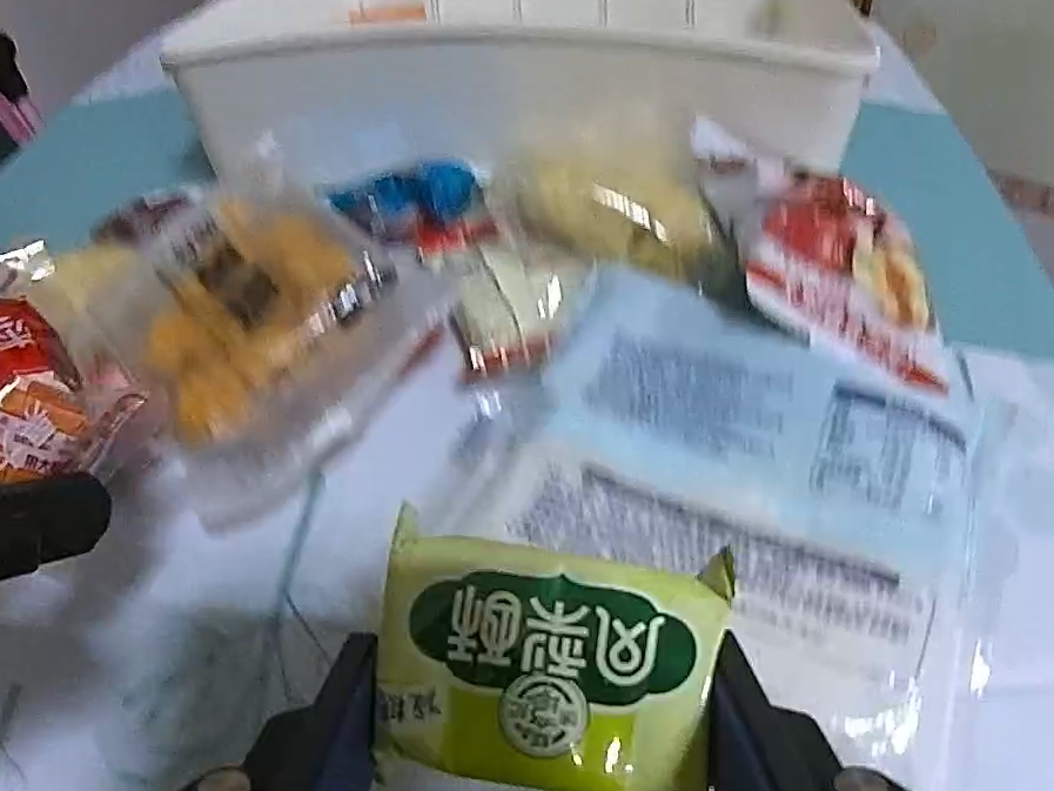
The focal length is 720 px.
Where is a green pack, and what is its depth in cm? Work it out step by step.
Pixel: (556, 669)
Edges: (379, 639), (711, 686)
Apparent size = √((711 - 379)² + (686 - 639)²) = 335 px
True size ≈ 5.1 cm
Distance = focal length · true size / apparent size = 720 · 5.1 / 335 = 11.0 cm
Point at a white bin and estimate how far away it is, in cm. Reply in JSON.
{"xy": [527, 64], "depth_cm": 24.4}
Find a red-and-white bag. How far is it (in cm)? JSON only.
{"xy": [850, 275], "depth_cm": 20.7}
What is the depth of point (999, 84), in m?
0.77
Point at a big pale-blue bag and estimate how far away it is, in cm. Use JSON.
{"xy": [756, 451], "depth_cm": 18.5}
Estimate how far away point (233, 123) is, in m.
0.28
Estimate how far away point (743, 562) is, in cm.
17.0
